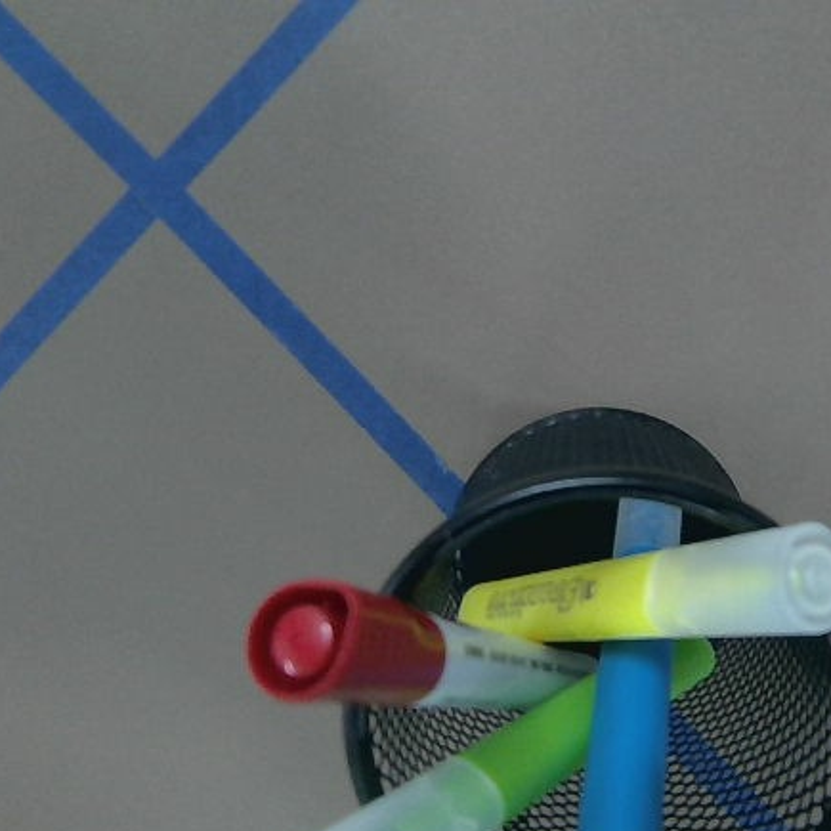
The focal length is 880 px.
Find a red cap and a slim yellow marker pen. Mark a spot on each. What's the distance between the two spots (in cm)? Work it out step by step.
Red cap: pixel (337, 640), depth ≈ 11.2 cm
Slim yellow marker pen: pixel (791, 581), depth ≈ 12.4 cm
Offset in the image plane ≈ 6.2 cm
Depth offset = 12.4 - 11.2 = 1.2 cm
Distance = sqrt(offset in the image plane^2 + depth offset^2) = sqrt(6.2^2 + 1.2^2) = 6.3 cm
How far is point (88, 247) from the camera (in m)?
0.232
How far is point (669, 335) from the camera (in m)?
0.229
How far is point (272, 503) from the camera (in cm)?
24.3
